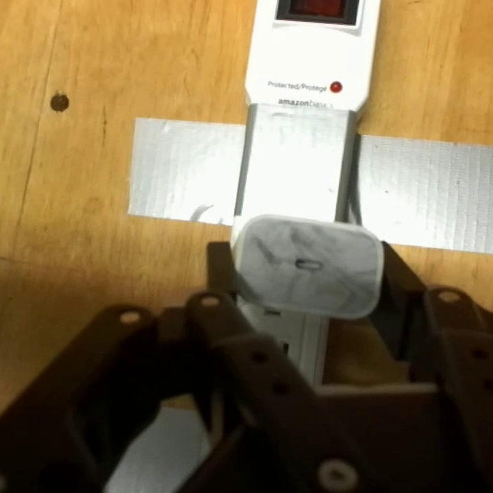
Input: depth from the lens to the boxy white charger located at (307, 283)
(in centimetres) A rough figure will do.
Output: Roughly 15 centimetres.
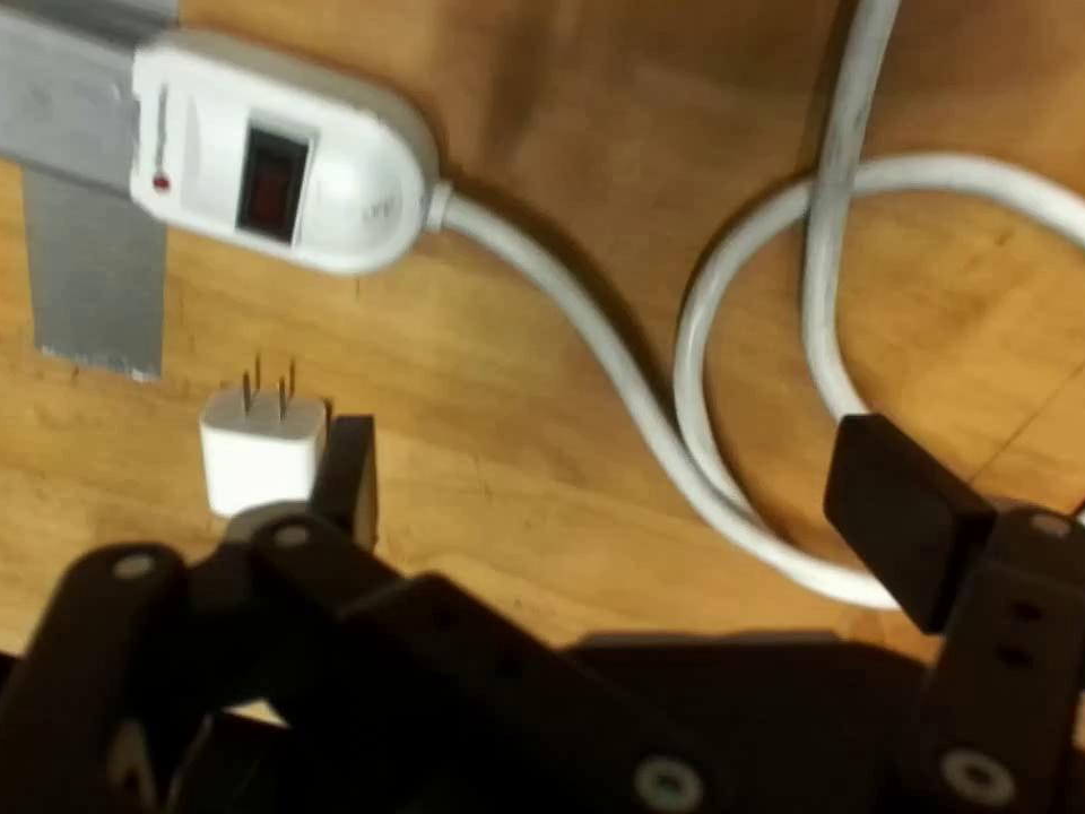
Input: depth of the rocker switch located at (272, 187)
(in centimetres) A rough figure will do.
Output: Roughly 23 centimetres.
